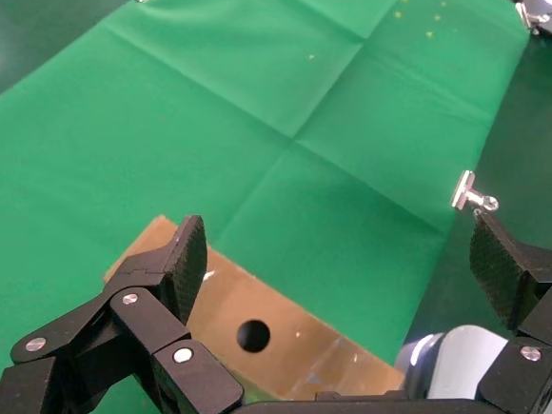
the spot at pixel (11, 271) camera depth (m): 0.413
the spot at pixel (28, 284) camera depth (m): 0.411
the spot at pixel (112, 226) camera depth (m): 0.450
the spot at pixel (136, 200) camera depth (m): 0.466
